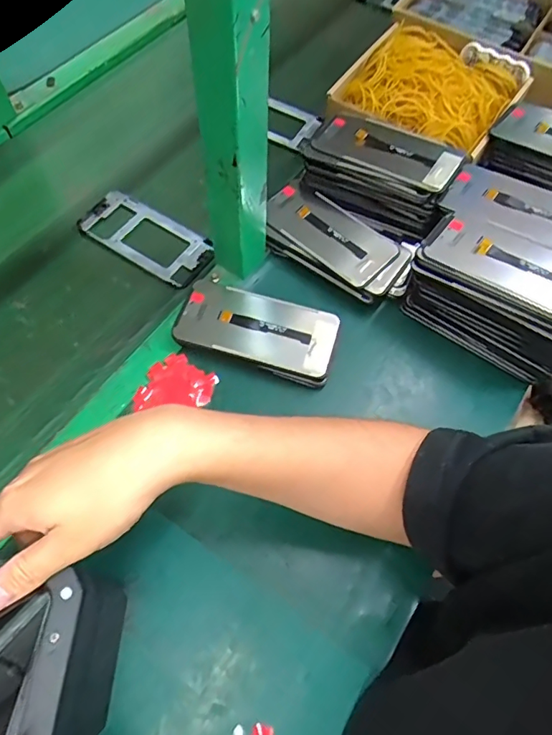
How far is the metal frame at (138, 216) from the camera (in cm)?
57.7
